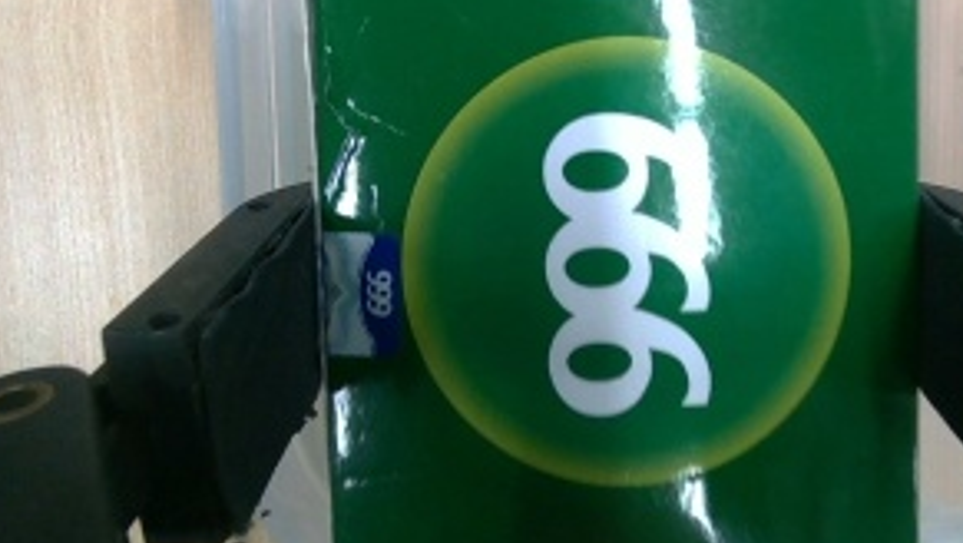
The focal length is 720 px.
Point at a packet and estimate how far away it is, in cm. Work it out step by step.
Location: (613, 81)
Edge pixels: (322, 240), (911, 240)
Size in the image = 911 - 322 = 589 px
Real size ≈ 7.0 cm
Distance from the camera = focal length × real size / size in the image = 720 × 7.0 / 589 = 8.6 cm
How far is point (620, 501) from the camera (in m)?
0.086
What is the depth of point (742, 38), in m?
0.082
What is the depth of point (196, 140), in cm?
19.3
